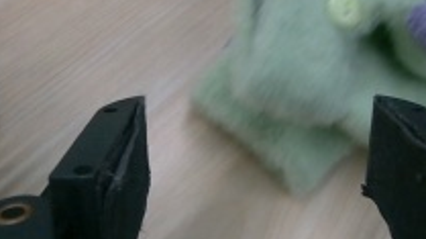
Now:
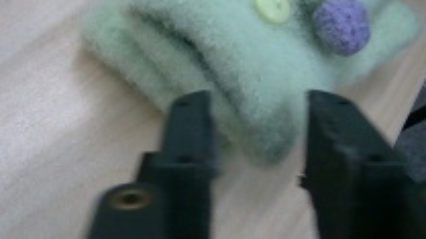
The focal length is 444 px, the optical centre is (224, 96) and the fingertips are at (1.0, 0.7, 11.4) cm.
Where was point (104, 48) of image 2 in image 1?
[210, 108]
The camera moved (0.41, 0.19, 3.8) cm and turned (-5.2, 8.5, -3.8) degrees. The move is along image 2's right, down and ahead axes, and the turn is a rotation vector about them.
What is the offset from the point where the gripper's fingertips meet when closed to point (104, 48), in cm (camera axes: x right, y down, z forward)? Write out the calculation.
Same point in image 1: (210, 108)
Lens distortion: small
Corrected for the turn = (210, 108) rotated by (5.2, -8.5, 3.8) degrees = (144, 64)
Shift in x = 144 - 104 = 40 px
Pixels from centre = 144 - 224 = -80 px
Depth = (focal length · move right - pixels from centre · move ahead) / shift = (444 · 0.41 - (-80) · 3.8) / 40 = (182.04 - (-304)) / 40 = 486.04 / 40 = 12.2 cm
Right of the camera = (x - centre x) · depth / focal length = (104 - 224) · 12.2 / 444 = -3.3 cm
Down from the camera = (y - centre y) · depth / focal length = (48 - 96) · 12.2 / 444 = -1.3 cm
From the fingertips = (right, down, depth) - fingertips = (-3.3, -1.3, 12.2) - (1.0, 0.7, 11.4) = (-4.3, -2.0, 0.8) cm
If I closed now, would that point be between the fingertips? maybe
